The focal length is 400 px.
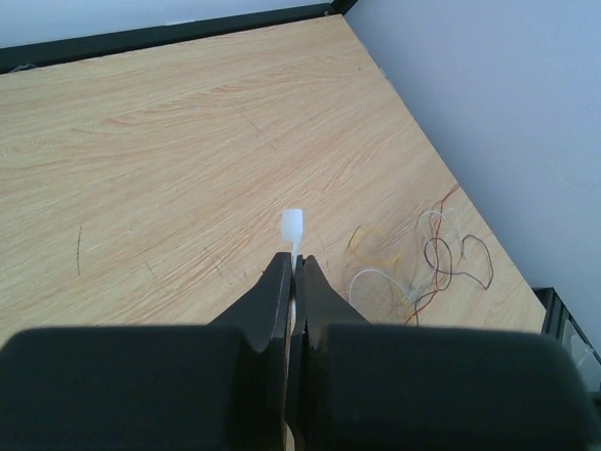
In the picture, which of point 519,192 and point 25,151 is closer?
point 25,151

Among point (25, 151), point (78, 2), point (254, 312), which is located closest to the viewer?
point (254, 312)

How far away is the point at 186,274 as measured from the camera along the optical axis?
376mm

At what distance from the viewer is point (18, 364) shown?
33 mm

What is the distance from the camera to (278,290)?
104mm

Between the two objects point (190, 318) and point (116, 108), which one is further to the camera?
point (116, 108)

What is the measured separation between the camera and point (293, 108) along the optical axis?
563 mm

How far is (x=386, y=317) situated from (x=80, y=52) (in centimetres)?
46.3

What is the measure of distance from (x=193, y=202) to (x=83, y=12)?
9.02 inches

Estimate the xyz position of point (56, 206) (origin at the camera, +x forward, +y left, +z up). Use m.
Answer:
(0.328, 0.203, 0.016)

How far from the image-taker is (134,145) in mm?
392

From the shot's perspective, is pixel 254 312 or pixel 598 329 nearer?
pixel 254 312

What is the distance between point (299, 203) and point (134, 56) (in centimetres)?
24.9

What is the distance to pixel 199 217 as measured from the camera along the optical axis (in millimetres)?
407

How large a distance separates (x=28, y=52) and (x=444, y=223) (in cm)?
61.9

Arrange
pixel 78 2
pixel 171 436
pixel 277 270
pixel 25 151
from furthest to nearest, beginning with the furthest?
1. pixel 78 2
2. pixel 25 151
3. pixel 277 270
4. pixel 171 436

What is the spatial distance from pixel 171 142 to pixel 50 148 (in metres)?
0.11

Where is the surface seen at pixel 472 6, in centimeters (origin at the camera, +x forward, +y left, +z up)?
(68.5, -29.6, 37.7)

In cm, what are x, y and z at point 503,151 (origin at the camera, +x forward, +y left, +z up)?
(77.2, -38.9, 14.3)

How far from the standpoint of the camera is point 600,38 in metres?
0.61

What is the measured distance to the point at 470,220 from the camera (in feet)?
2.45

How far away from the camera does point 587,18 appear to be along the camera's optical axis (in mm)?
612

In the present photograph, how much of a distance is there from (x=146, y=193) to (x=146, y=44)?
0.20 metres
